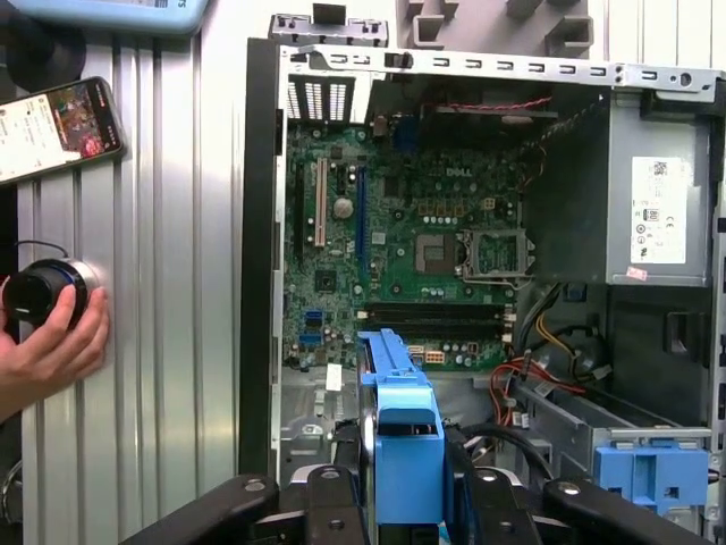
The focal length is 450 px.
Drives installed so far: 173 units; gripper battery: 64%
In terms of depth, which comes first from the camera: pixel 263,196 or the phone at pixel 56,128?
pixel 263,196
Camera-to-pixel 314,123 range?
445 millimetres
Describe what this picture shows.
A gripper holds a blue plastic part over an open Dell computer case with a green circuit board inside, while a person's hand rests on a round black and silver knob at the left.
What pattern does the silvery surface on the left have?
It has long parallel grooves running along it.
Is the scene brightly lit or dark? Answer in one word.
Bright
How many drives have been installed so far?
173 units
